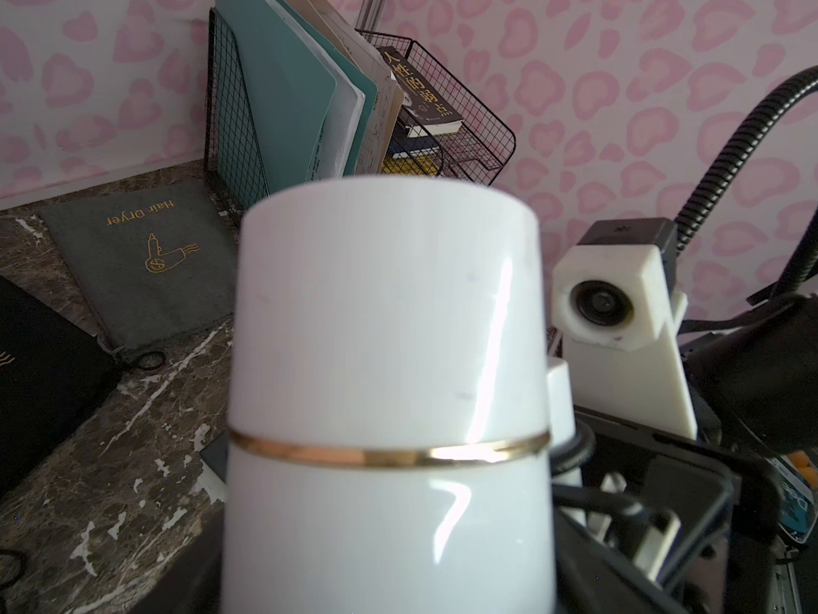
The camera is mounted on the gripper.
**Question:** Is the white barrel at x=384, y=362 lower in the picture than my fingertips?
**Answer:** No.

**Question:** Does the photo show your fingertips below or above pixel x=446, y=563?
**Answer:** Above.

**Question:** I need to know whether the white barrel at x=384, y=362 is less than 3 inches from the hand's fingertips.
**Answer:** Yes.

